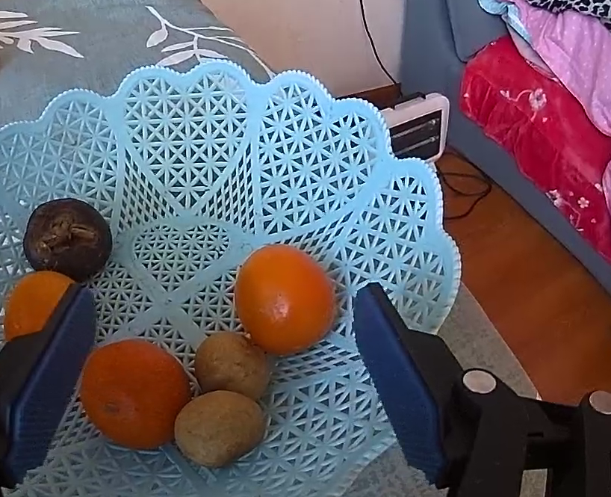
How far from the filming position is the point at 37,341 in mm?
81

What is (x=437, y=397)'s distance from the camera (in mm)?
81

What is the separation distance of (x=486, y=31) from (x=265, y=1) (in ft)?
2.235

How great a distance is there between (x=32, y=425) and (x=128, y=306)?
0.127 meters

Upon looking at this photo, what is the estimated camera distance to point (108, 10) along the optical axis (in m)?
0.417

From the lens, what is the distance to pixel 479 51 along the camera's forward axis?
126.5 cm

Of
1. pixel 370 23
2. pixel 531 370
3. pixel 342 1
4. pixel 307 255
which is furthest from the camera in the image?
pixel 370 23

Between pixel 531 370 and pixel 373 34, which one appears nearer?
pixel 531 370

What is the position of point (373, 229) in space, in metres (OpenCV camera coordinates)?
(0.028, -0.007, 0.185)

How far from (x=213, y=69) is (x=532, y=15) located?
1198mm

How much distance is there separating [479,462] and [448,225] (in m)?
1.283

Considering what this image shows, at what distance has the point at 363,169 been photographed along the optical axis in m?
0.192

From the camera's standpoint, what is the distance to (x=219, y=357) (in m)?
0.152

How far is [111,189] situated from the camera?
0.729 ft

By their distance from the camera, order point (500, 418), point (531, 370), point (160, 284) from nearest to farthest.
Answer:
point (500, 418) < point (160, 284) < point (531, 370)

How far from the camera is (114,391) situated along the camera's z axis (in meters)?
0.135

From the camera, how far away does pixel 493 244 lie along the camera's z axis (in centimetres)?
123.5

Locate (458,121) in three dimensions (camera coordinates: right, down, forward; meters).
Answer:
(0.513, -0.391, 1.407)

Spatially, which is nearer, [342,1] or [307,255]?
[307,255]

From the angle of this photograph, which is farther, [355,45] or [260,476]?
[355,45]

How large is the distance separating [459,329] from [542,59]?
1176mm

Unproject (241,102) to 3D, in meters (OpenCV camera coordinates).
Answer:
(-0.031, -0.072, 0.219)

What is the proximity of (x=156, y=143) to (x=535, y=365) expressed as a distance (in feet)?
3.466
